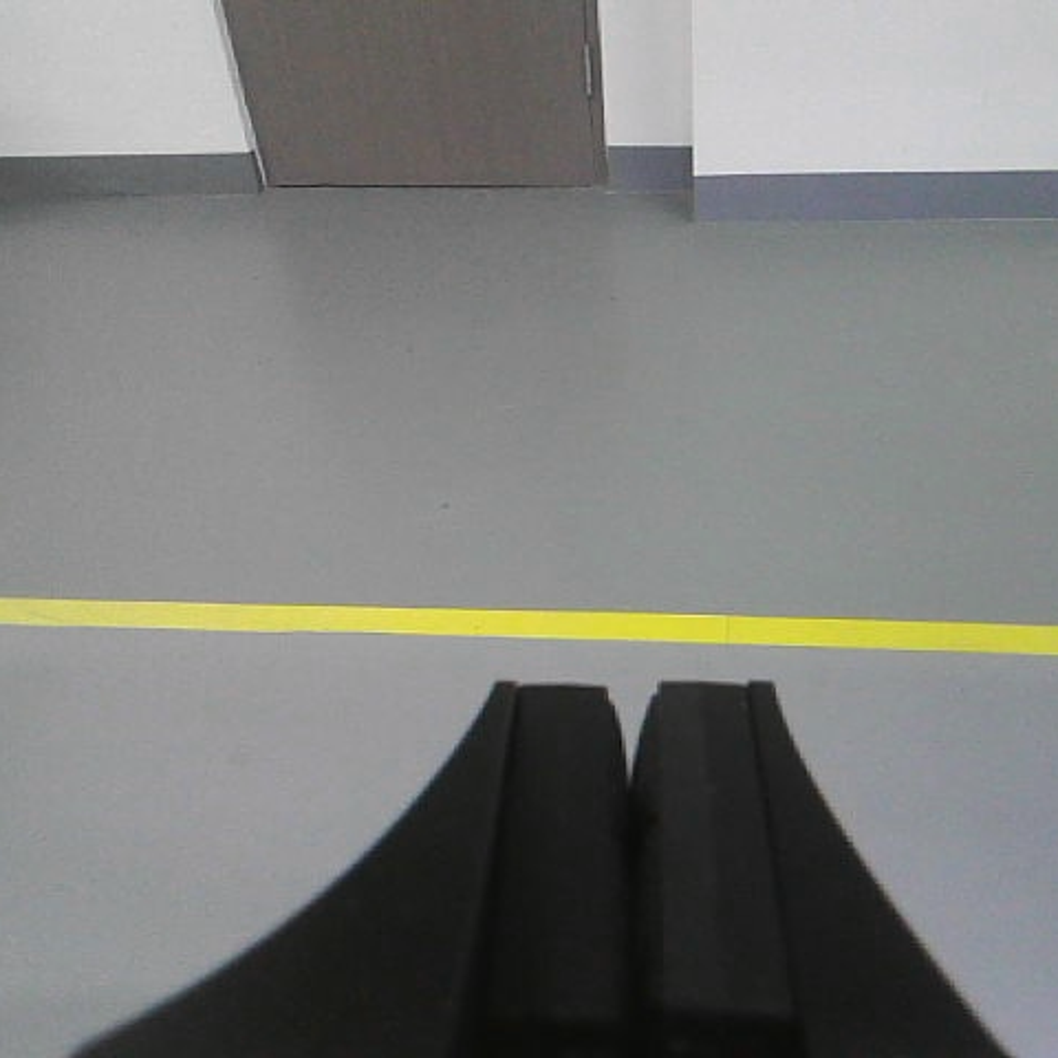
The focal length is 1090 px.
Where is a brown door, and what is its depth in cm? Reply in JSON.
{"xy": [411, 91], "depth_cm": 271.5}
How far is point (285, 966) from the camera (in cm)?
8.1
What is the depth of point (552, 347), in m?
2.074
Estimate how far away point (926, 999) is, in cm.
8.4
